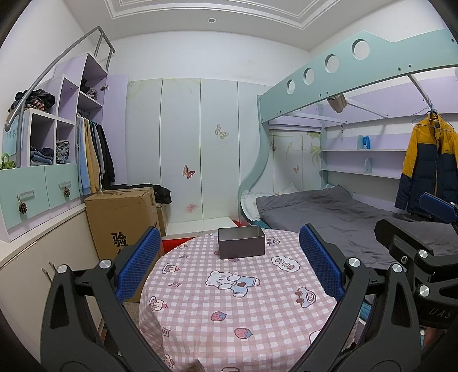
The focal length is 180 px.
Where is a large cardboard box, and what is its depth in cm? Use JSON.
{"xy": [120, 216], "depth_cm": 87.9}
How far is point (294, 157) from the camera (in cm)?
195.7
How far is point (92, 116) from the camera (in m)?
1.261
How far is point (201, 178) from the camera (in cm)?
171.3
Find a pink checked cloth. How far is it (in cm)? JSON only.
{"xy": [210, 314], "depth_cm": 27.2}
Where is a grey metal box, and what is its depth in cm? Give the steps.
Position in the image: (247, 240)
Edge pixels: (218, 244), (265, 240)
Apparent size = √((265 - 218)² + (244 - 240)²) = 47 px
Real size ≈ 13.9 cm
Depth = focal length × real size / apparent size = 180 × 13.9 / 47 = 53.2 cm
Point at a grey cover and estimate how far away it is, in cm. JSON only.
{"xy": [344, 221], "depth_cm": 106.0}
